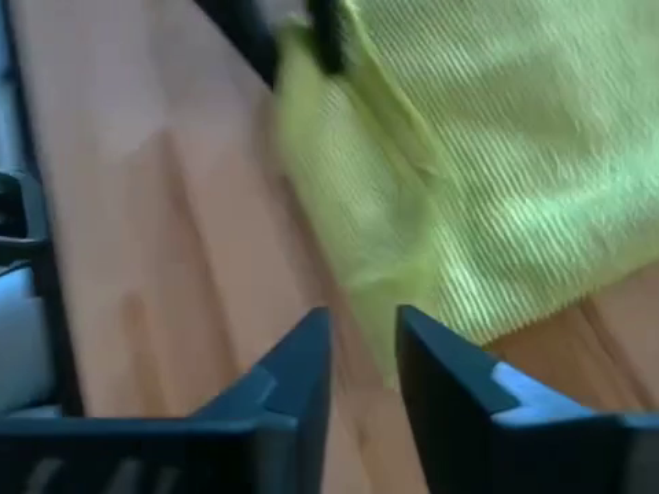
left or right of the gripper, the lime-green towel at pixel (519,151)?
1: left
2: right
2
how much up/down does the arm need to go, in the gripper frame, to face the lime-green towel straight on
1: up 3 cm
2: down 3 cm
1
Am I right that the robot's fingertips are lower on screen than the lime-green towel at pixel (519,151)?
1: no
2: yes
2
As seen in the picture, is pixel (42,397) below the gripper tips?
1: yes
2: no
1
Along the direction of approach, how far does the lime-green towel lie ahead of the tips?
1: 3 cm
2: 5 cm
2
